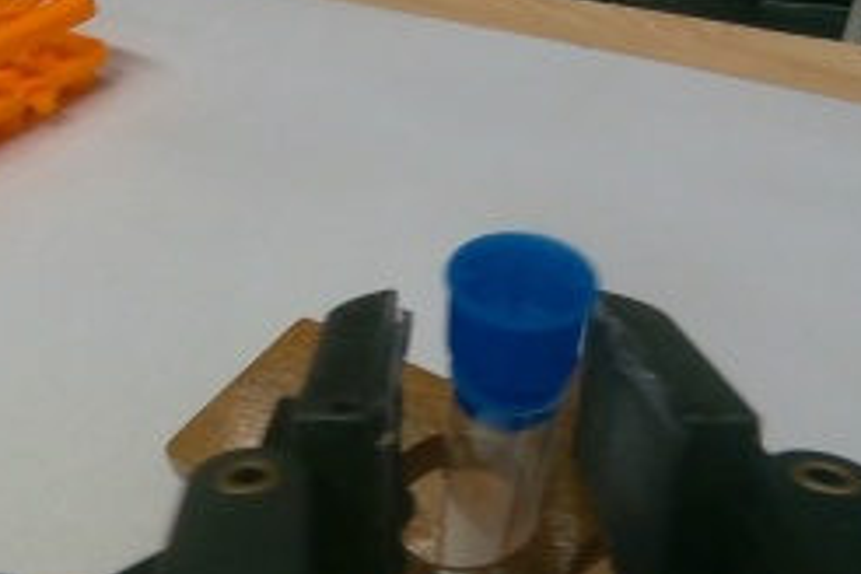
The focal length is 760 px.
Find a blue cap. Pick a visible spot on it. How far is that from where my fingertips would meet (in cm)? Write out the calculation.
Where the fingertips would meet: at (475, 376), depth ≈ 11.2 cm
Blue cap: at (523, 281), depth ≈ 7.2 cm
Forward = object depth − fingertip depth = 7.2 − 11.2 = -4.0 cm
Right of the fingertips ≈ 0.1 cm
Down from the fingertips ≈ -1.2 cm
Total distance = √(forward² + right² + down²) = √((-4.0)² + 0.1² + (-1.2)²) = 4.2 cm
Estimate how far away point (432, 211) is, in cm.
29.7
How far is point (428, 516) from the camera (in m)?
0.09
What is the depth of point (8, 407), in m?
0.25
